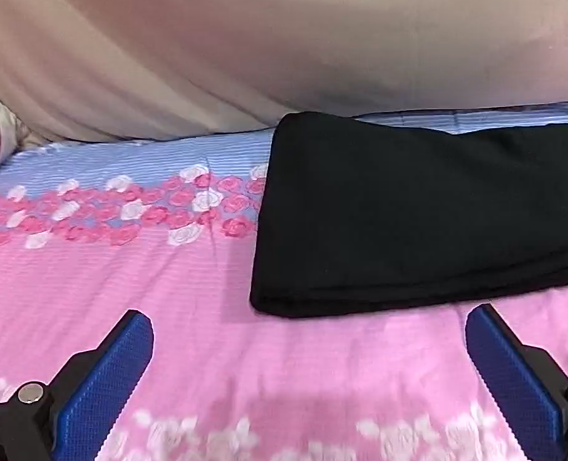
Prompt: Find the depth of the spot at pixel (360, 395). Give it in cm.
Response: I'd say 22.4 cm.

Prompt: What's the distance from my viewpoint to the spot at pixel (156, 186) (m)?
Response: Close to 0.438 m.

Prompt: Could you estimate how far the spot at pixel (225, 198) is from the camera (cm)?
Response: Maybe 40.1 cm.

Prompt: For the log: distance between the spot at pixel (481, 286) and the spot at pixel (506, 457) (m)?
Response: Roughly 0.123 m in a straight line.

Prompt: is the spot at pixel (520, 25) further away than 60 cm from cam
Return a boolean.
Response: false

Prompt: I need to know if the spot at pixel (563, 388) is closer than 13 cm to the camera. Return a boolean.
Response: true

